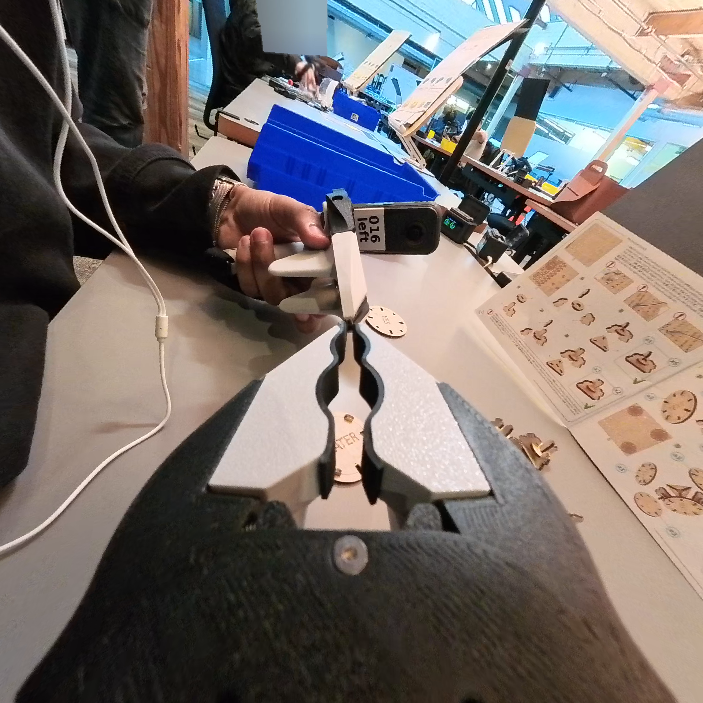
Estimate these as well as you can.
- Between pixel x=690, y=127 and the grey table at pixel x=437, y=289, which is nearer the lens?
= grey table at pixel x=437, y=289
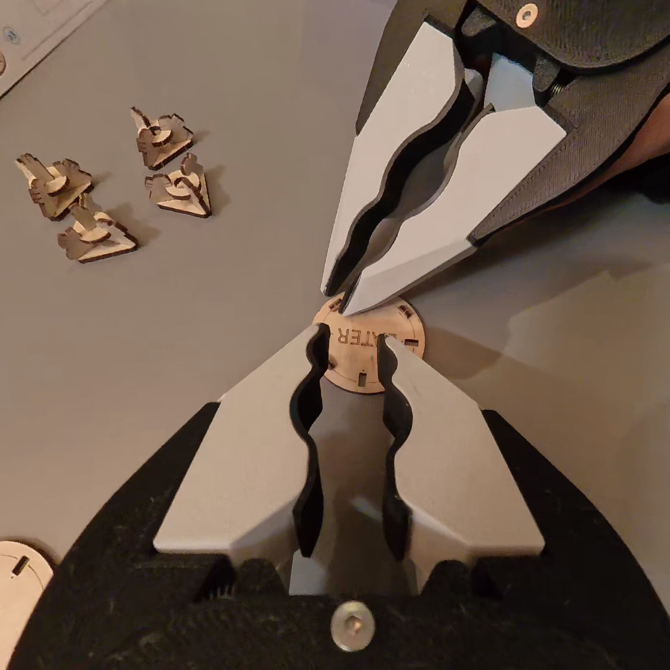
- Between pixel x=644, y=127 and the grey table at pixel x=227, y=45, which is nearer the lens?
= pixel x=644, y=127
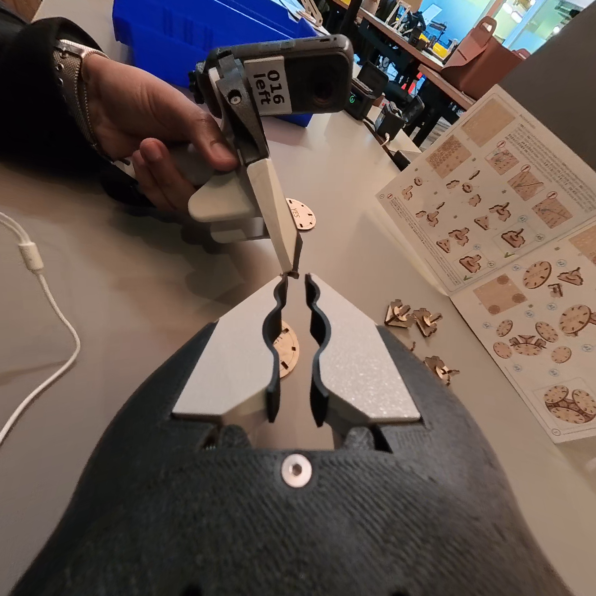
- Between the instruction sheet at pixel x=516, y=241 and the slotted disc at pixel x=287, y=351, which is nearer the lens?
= slotted disc
